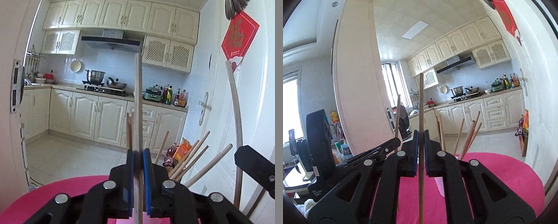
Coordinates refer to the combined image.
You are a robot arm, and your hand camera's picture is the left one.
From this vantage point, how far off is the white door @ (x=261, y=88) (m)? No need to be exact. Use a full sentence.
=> Along the camera's viewing axis, the white door @ (x=261, y=88) is 0.5 meters out.
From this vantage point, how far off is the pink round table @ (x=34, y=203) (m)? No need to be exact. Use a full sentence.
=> Along the camera's viewing axis, the pink round table @ (x=34, y=203) is 0.3 meters out.
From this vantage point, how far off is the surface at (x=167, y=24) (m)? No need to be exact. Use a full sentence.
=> Along the camera's viewing axis, the surface at (x=167, y=24) is 2.1 meters out.
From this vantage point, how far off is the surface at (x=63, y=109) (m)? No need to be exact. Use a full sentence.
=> Along the camera's viewing axis, the surface at (x=63, y=109) is 2.3 meters out.
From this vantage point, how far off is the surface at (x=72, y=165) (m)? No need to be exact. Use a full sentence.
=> Along the camera's viewing axis, the surface at (x=72, y=165) is 1.6 meters out.
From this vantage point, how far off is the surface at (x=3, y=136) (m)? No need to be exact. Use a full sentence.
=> Along the camera's viewing axis, the surface at (x=3, y=136) is 0.3 meters out.
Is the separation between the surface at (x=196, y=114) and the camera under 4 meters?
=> yes
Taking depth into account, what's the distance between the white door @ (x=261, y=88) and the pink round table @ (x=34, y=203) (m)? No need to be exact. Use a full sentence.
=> Measured point to point, the white door @ (x=261, y=88) and the pink round table @ (x=34, y=203) are 0.9 meters apart.
